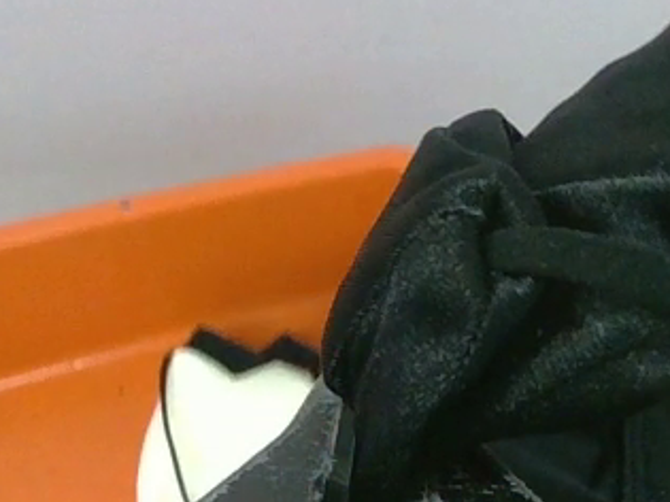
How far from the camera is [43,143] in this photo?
59.0cm

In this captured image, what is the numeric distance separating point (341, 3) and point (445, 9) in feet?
0.21

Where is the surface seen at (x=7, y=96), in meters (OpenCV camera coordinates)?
(-0.187, -0.089, 0.555)

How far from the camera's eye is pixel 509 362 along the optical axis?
0.11m

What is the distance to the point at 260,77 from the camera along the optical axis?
57.8 centimetres

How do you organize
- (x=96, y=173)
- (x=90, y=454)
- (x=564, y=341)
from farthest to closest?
(x=96, y=173), (x=90, y=454), (x=564, y=341)

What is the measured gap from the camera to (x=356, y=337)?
0.12m

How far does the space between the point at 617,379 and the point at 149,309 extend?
476 millimetres

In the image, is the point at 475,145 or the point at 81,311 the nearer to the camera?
the point at 475,145

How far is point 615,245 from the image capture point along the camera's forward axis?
10.5 cm

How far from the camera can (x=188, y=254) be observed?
1.770ft

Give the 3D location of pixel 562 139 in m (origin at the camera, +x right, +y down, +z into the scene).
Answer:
(0.031, -0.015, 0.123)

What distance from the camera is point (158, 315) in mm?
568

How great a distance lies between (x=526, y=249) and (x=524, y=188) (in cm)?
1.2

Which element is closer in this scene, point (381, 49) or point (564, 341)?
point (564, 341)

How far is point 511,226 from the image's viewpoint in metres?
0.11

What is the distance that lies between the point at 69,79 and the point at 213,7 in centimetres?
9.6

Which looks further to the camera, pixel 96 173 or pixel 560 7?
pixel 96 173

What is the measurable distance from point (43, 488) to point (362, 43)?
0.32 m

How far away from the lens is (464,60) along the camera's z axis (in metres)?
0.60

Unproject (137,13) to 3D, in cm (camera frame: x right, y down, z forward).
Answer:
(-10.7, -13.1, 52.4)

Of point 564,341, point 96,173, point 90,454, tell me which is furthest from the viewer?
point 96,173

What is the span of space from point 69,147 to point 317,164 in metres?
0.17
